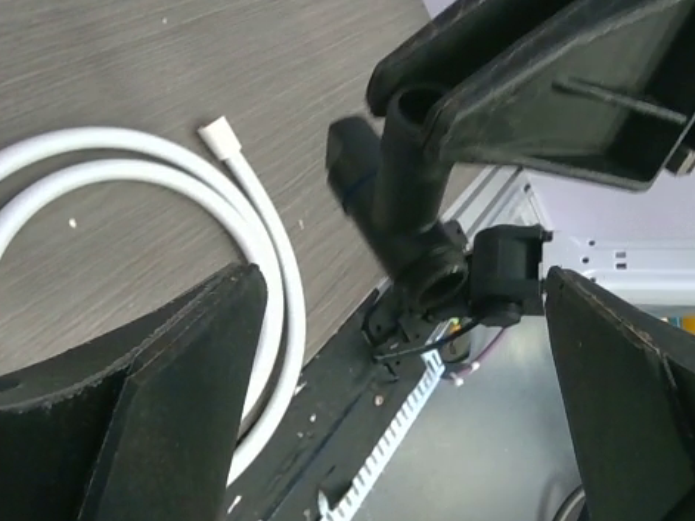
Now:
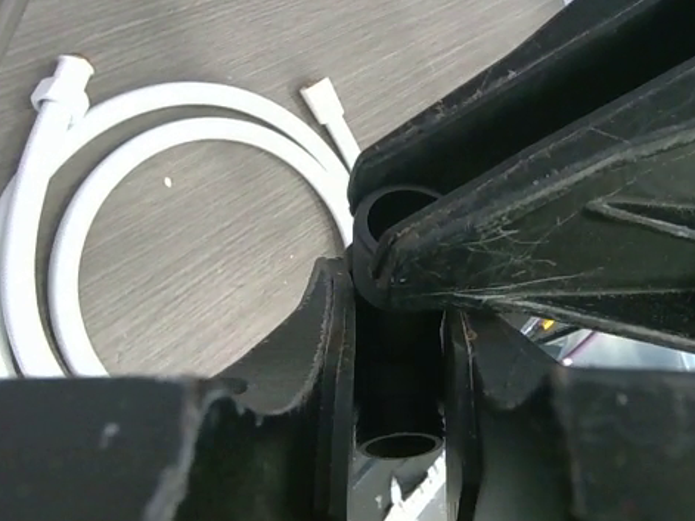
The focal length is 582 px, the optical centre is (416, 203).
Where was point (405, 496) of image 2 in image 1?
[332, 507]
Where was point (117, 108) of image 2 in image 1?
[17, 155]
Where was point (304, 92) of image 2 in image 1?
[202, 130]
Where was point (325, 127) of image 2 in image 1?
[224, 162]
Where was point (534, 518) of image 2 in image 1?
on the gripper
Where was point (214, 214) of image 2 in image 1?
[121, 251]
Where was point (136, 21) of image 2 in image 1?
[30, 73]
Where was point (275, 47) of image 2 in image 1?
[170, 92]
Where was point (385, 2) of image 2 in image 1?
[273, 45]
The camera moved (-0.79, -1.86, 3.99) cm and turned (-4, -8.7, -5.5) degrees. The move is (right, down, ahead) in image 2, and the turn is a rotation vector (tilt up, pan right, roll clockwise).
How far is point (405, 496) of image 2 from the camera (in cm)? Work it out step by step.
Match in image 1: (332, 507)
Lens distortion: small
Without the rotation = (332, 507) rotated by (4, 8.7, 5.5) degrees = (397, 449)
Disparity in y = 449 - 496 = -47 px
Pixels from centre = 449 - 203 = 246 px
Depth = (focal length * move down - pixels from centre * move ahead) / disparity = (582 * (-1.86) - 246 * 3.99) / (-47) = (-1082.52 - 981.54) / (-47) = -2064.06 / (-47) = 43.9 cm
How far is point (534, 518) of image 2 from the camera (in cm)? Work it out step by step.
Match in image 1: it moves with the camera, so can't triangulate
Depth by eye: about 2.9 cm
